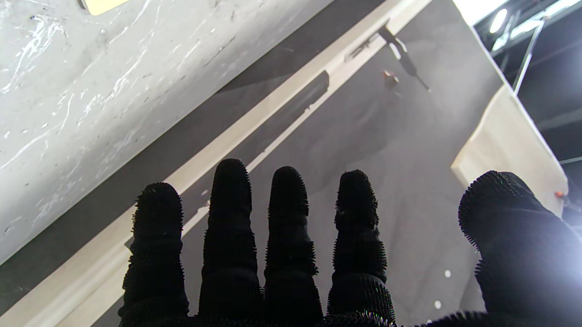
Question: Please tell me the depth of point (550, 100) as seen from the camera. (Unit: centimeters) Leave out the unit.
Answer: 296.7

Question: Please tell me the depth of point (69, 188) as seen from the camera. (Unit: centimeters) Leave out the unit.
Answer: 35.6

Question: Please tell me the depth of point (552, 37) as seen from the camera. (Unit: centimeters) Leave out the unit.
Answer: 297.1

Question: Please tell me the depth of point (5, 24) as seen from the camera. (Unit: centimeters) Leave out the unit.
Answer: 14.4

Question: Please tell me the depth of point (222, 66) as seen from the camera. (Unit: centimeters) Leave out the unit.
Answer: 46.8

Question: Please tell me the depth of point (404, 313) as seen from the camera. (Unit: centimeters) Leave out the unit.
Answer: 63.3

